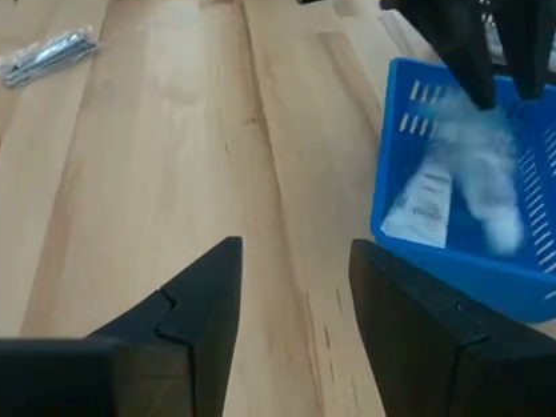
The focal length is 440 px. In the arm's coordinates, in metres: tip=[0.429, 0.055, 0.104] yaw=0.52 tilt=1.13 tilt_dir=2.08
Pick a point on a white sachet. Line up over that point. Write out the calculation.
White sachet: pixel (426, 204)
Where the gripper would land: (279, 401)
Error right in the image ≈ 0.086 m
Error up in the image ≈ 0.104 m
Image right, in the arm's axes = (cos(yaw), sin(yaw)) = (cos(0.52), sin(0.52)) = (0.868, 0.497)
Image up, in the arm's axes = (-sin(yaw), cos(yaw)) = (-0.497, 0.868)
Move = error right * image right + error up * image up = 0.086 * (0.868, 0.497) + 0.104 * (-0.497, 0.868) = (0.023, 0.133) m
Target = tip + move = (0.429, 0.055) + (0.023, 0.133) = (0.452, 0.188) m
Distance to move = sqrt(0.023^2 + 0.133^2) = 0.135 m
Lined up before the move (within 0.02 m)? 0.135 >= 0.02, so no
